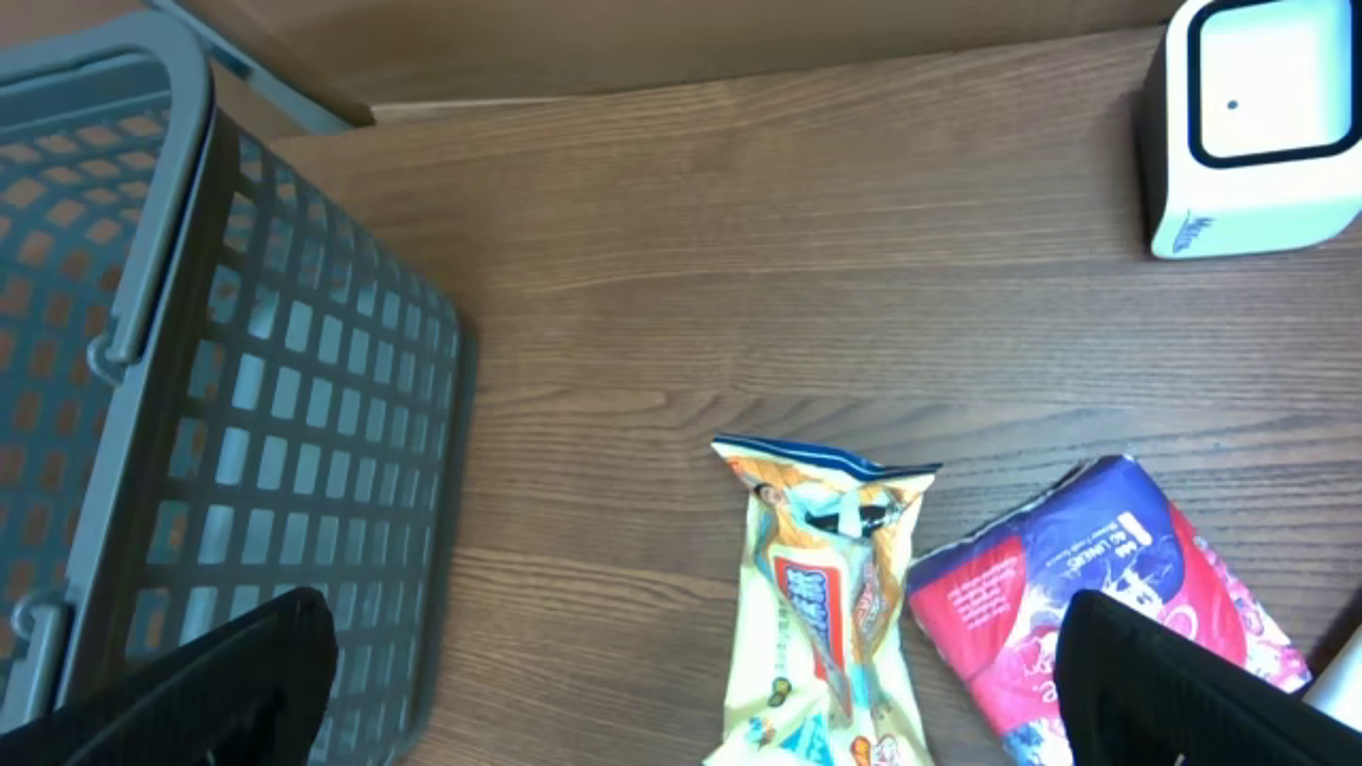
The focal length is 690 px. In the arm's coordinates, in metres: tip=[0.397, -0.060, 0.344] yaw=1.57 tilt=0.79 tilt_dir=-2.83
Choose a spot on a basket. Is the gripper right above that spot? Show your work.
Basket: pixel (239, 360)
Spot straight below the gripper: (842, 601)
Offset right in the picture ≈ -0.262 m
Offset up in the picture ≈ 0.106 m
Picture right, in the arm's axes = (cos(yaw), sin(yaw)) = (cos(1.57), sin(1.57)) = (0.001, 1.000)
Picture up, in the arm's axes = (-sin(yaw), cos(yaw)) = (-1.000, 0.001)
Move = offset right · picture right + offset up · picture up = -0.262 · (0.001, 1.000) + 0.106 · (-1.000, 0.001) = (-0.106, -0.262) m
New position = tip + move = (0.397, -0.060) + (-0.106, -0.262) = (0.291, -0.322) m
Distance to move = √((-0.106)² + (-0.262)²) = 0.283 m
Lined up (within 0.02 m)? 0.283 ≥ 0.02, so no
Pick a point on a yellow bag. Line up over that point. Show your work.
Yellow bag: pixel (820, 709)
Spot straight below the gripper: (842, 601)
Offset right in the picture ≈ -0.019 m
Offset up in the picture ≈ -0.059 m
Picture right, in the arm's axes = (cos(yaw), sin(yaw)) = (cos(1.57), sin(1.57)) = (0.001, 1.000)
Picture up, in the arm's axes = (-sin(yaw), cos(yaw)) = (-1.000, 0.001)
Move = offset right · picture right + offset up · picture up = -0.019 · (0.001, 1.000) + (-0.059) · (-1.000, 0.001) = (0.059, -0.019) m
New position = tip + move = (0.397, -0.060) + (0.059, -0.019) = (0.456, -0.079) m
Distance to move = √(0.059² + (-0.019)²) = 0.062 m
Lined up before the move (within 0.02 m)? 0.062 ≥ 0.02, so no
